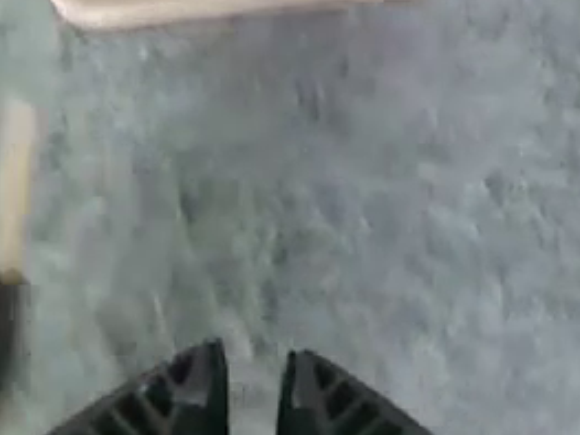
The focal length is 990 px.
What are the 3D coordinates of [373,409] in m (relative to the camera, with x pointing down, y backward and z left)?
(0.023, -0.118, -0.010)

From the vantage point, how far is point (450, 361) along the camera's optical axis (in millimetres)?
310

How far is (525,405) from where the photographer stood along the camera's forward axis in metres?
0.305

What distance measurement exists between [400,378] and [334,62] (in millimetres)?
107

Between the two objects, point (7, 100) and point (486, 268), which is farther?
point (7, 100)

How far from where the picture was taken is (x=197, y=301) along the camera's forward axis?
1.062 feet

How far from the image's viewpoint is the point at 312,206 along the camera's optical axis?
325 mm

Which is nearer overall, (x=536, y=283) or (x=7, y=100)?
(x=536, y=283)

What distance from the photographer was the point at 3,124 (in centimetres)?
34.5

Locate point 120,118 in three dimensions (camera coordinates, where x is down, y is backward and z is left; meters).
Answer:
(-0.034, -0.340, 0.058)

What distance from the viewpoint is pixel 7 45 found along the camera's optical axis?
35.2cm

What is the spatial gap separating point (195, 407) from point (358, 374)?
0.201m

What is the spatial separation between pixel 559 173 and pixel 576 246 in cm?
2.4

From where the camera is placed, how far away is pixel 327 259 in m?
0.321

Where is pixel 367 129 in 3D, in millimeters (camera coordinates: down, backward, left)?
(-29, -329, -26)

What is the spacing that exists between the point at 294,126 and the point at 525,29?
83 millimetres

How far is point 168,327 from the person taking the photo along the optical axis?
323mm

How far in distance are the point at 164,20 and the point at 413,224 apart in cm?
11.2

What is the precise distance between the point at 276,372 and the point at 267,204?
0.180ft

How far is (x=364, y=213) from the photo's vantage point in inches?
12.70
